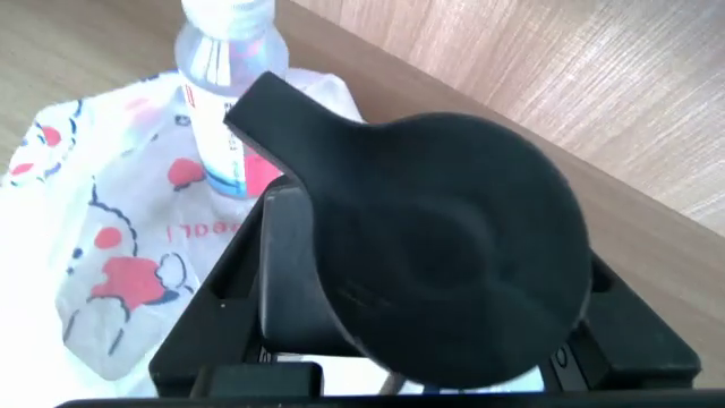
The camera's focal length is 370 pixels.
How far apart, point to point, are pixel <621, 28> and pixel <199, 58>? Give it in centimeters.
35.7 cm

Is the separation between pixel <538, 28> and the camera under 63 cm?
yes

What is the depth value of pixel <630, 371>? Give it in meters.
0.067 m

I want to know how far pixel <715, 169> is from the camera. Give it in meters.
0.381 m

